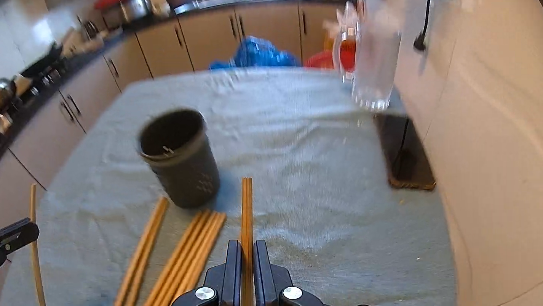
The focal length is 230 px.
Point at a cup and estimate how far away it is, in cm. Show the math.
Pixel: (174, 142)
Edges: (150, 168), (211, 151)
Size in the image = sqrt((211 - 150)^2 + (168 - 151)^2) = 63 px
True size ≈ 6.9 cm
Distance from the camera = focal length * true size / size in the image = 230 * 6.9 / 63 = 25.2 cm
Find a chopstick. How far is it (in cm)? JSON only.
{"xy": [150, 229], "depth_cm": 28.4}
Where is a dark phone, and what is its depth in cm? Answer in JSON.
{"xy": [409, 169], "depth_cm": 27.2}
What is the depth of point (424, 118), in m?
0.465
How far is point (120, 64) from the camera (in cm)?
119.6
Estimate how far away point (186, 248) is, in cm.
26.0
